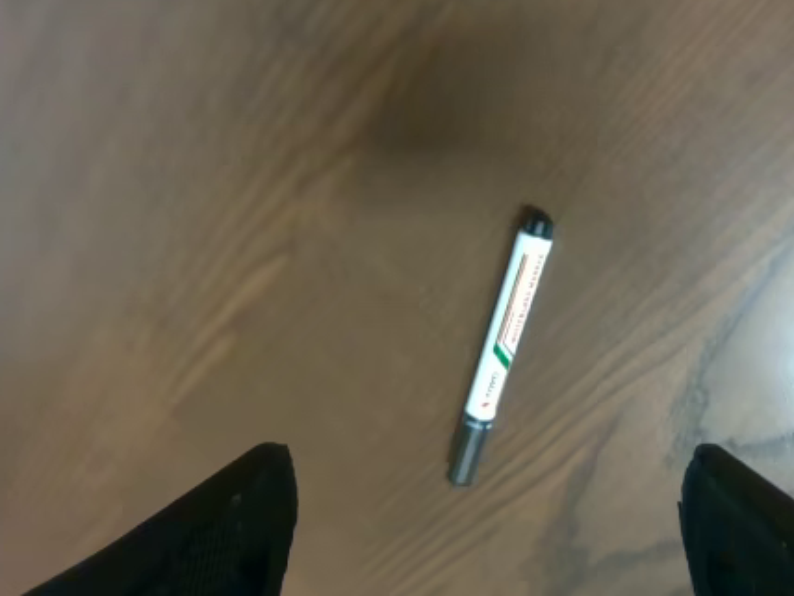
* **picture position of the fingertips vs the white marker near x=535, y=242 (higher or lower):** Lower
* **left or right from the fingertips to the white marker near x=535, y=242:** Right
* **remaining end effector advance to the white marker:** 17.2 cm
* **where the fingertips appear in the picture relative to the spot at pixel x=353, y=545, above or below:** Above
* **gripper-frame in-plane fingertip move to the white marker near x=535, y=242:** 2.3 cm to the right, 3.7 cm down
